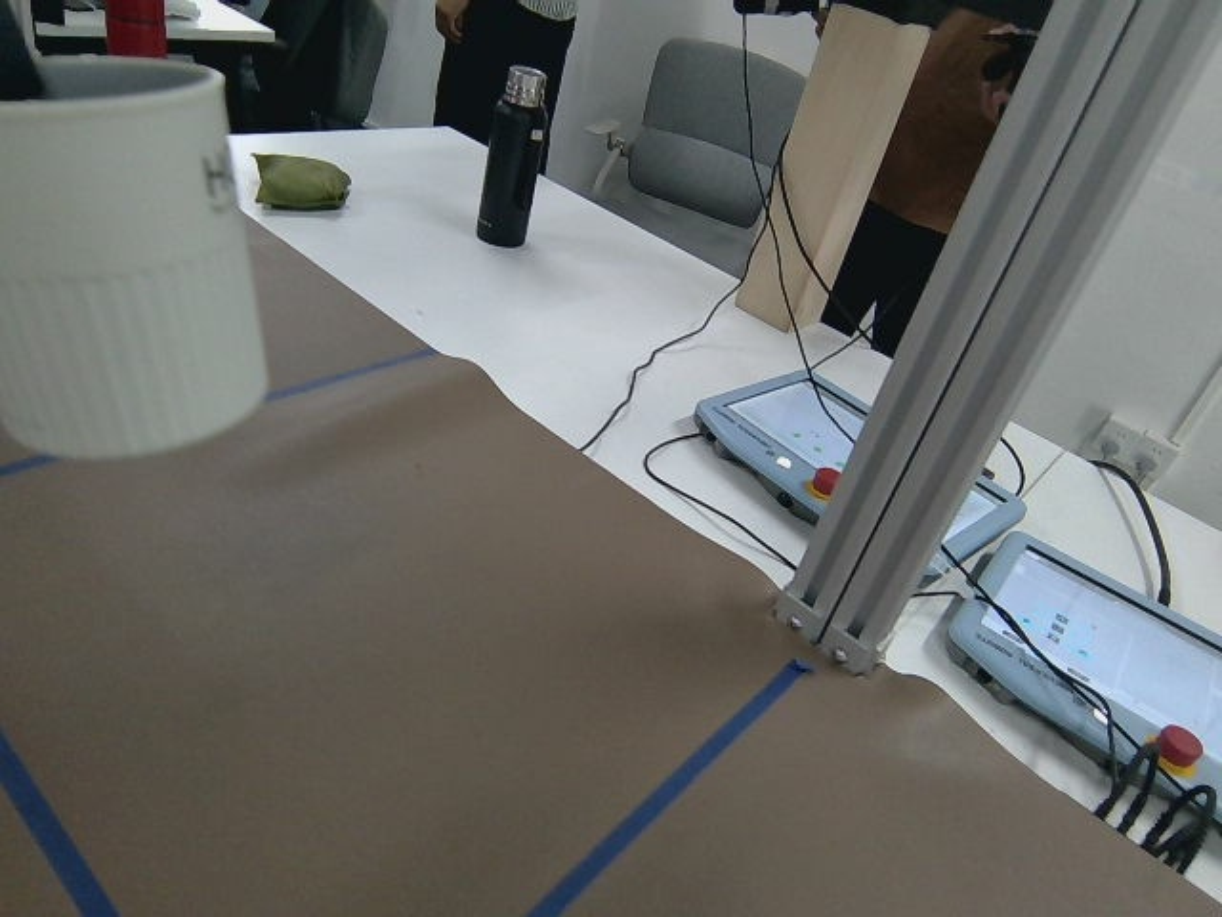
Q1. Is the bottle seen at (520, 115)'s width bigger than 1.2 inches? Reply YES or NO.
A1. YES

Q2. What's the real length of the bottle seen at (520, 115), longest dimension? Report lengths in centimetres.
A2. Somewhere around 23.0 centimetres.

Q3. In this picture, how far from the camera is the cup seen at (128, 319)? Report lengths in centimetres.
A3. 27.4 centimetres, roughly.

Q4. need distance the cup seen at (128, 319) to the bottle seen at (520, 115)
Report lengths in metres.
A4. About 0.943 metres.

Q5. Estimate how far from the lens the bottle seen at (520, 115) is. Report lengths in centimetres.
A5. About 113.0 centimetres from the camera.

